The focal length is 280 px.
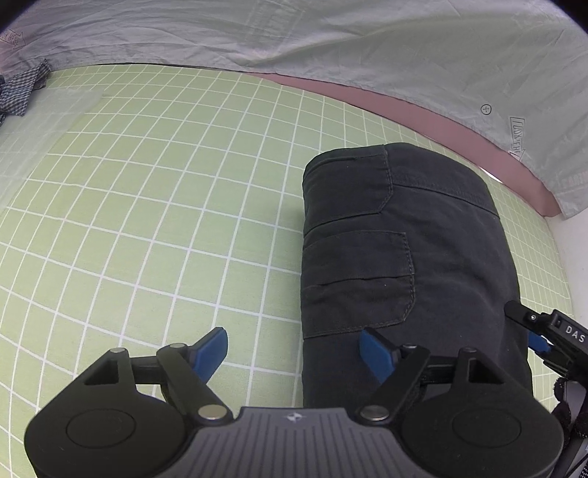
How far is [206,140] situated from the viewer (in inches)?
12.41

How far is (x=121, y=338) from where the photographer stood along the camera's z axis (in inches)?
7.62

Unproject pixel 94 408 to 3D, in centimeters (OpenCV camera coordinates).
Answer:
(-5.1, 3.7, 4.8)

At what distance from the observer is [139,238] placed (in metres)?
0.237

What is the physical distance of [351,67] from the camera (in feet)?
1.328

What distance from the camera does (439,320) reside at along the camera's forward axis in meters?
0.156

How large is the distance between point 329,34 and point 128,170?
396 millimetres

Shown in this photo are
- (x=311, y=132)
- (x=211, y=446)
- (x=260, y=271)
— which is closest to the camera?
(x=211, y=446)

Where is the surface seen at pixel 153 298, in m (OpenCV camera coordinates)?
(-0.124, 0.031, 0.218)

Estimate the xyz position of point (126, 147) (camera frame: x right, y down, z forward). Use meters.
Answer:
(-0.213, -0.148, 0.279)

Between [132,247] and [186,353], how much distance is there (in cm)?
18.5

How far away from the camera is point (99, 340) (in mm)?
185

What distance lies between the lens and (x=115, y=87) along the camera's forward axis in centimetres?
32.8

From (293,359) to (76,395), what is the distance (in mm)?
196

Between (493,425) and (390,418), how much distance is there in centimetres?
2.7

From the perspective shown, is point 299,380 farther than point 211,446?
Yes

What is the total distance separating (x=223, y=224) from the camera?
270mm

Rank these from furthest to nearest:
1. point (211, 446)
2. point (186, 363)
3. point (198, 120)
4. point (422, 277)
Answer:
point (198, 120), point (422, 277), point (186, 363), point (211, 446)

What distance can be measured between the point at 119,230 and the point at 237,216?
12.7cm

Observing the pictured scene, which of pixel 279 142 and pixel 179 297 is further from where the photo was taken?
pixel 279 142

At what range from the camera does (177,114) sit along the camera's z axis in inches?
12.82

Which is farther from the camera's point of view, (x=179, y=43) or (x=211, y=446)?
(x=179, y=43)

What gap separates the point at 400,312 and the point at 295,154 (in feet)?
0.862
